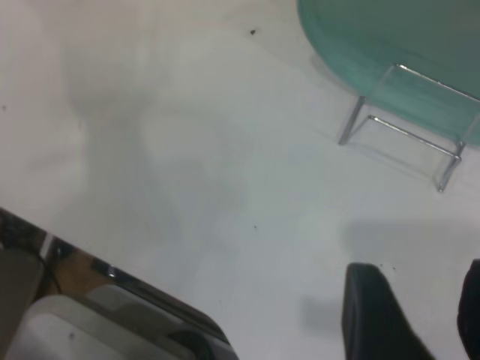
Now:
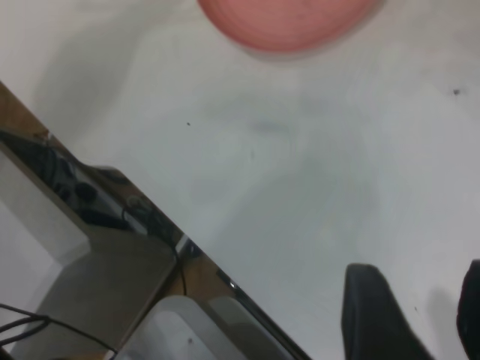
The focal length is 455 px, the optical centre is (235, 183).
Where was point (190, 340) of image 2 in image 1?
[71, 334]
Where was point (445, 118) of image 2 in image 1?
[248, 57]
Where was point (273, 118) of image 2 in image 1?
[94, 85]
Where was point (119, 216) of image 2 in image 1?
out of view
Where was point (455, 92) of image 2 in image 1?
[252, 32]
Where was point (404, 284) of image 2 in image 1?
[244, 211]
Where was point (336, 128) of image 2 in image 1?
[157, 84]
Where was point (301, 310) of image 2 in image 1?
[161, 260]
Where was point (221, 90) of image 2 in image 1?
[33, 66]
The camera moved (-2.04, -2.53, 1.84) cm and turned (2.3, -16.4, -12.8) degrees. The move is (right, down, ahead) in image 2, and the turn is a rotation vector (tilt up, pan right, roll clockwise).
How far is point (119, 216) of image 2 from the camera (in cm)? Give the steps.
Same point in image 1: out of view, so can't triangulate
Estimated depth: about 146.0 cm
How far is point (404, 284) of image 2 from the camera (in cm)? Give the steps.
Same point in image 1: (244, 211)
Lens distortion: small
Without the rotation = (244, 211) rotated by (-2.3, 16.4, 12.8) degrees = (369, 248)
Parallax in y = 248 - 284 = -36 px
Pixels from centre = 248 - 183 = 65 px
Depth = (focal length * move down - pixels from centre * move ahead) / parallax = (455 * (-2.53) - 65 * 1.84) / (-36) = (-1151.15 - 119.6) / (-36) = -1270.75 / (-36) = 35.3 cm
